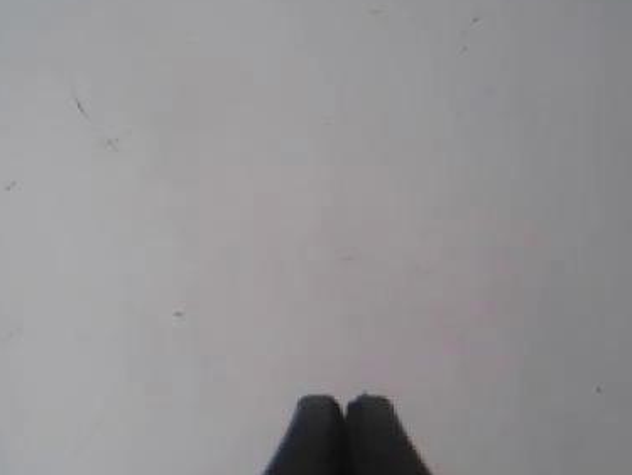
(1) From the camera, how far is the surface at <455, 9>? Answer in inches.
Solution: 11.2 inches
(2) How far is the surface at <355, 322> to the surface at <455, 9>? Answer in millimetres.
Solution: 112 millimetres
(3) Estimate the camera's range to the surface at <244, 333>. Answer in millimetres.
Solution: 281 millimetres
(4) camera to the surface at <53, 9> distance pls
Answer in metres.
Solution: 0.286 metres
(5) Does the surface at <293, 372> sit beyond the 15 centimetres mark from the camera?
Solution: yep
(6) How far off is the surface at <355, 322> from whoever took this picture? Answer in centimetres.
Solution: 28.1 centimetres
